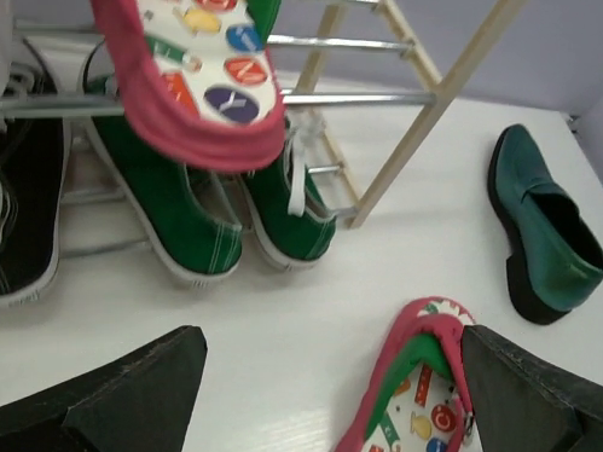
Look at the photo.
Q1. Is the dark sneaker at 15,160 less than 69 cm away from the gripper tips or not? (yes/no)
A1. Yes

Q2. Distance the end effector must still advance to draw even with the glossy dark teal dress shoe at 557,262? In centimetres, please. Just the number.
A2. 26.6

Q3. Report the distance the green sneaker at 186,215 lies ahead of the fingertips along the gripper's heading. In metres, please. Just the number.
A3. 0.194

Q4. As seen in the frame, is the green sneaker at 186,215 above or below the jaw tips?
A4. Above

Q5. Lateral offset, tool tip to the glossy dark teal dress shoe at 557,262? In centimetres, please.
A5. right: 23.8

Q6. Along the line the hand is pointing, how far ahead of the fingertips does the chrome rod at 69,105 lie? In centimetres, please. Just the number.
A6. 14.8

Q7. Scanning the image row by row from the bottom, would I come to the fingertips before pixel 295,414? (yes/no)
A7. No

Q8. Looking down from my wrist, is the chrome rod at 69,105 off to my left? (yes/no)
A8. Yes

